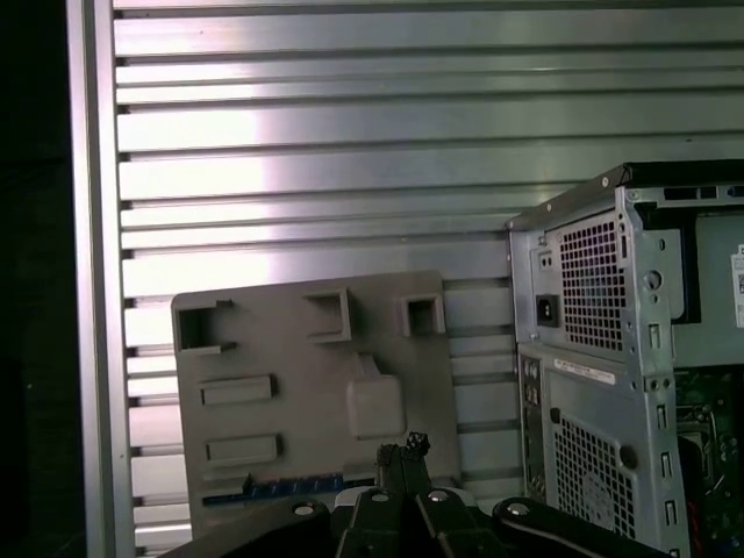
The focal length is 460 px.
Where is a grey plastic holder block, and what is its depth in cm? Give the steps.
Pixel: (334, 369)
Endpoints: (182, 415), (453, 389)
Span in pixels = √((453 − 182)² + (415 − 389)²) = 272 px
Physical span ≈ 21.6 cm
Depth = focal length × physical span / span in pixels = 460 × 21.6 / 272 = 36.5 cm
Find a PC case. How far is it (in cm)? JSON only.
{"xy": [629, 262], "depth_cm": 21.8}
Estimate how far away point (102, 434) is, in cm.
36.3
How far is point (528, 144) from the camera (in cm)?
39.0
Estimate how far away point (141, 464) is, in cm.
36.4
